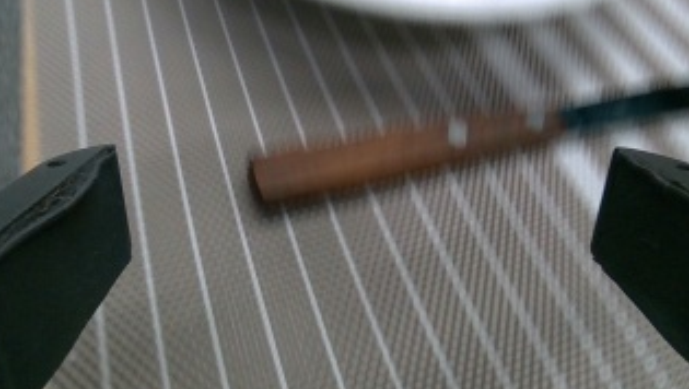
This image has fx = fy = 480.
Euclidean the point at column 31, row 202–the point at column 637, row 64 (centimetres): 20
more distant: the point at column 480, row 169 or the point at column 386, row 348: point at column 480, row 169
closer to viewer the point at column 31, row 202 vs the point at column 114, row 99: point at column 31, row 202
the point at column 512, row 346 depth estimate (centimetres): 12
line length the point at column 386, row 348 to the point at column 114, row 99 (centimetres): 11
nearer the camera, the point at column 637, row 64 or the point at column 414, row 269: point at column 414, row 269
